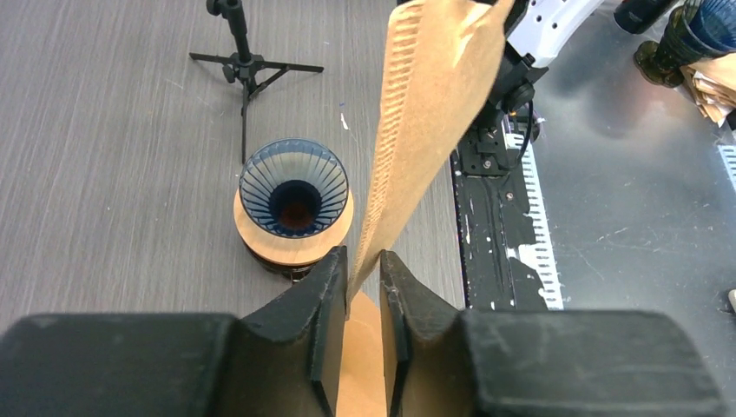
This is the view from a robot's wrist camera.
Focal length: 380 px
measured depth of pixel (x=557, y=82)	61.8 centimetres
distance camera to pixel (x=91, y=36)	52.4 centimetres
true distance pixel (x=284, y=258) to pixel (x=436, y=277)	20.6 centimetres
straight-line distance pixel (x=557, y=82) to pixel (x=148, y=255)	65.6 centimetres
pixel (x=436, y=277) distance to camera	47.6 centimetres
